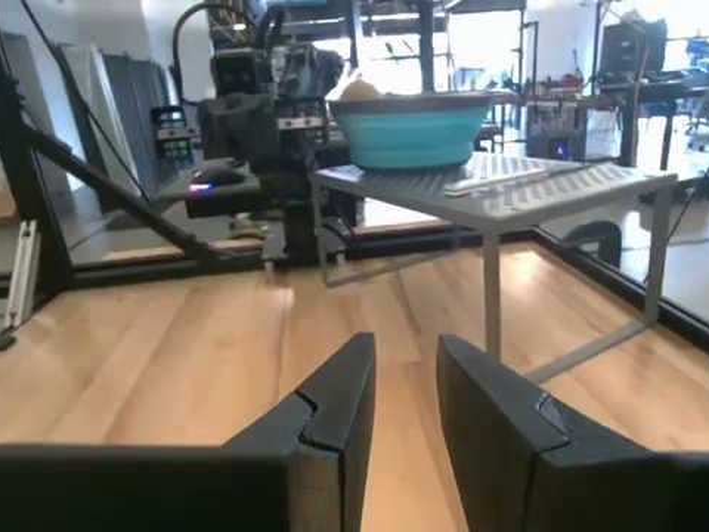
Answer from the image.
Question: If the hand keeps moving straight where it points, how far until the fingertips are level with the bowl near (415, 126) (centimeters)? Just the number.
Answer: 39.6

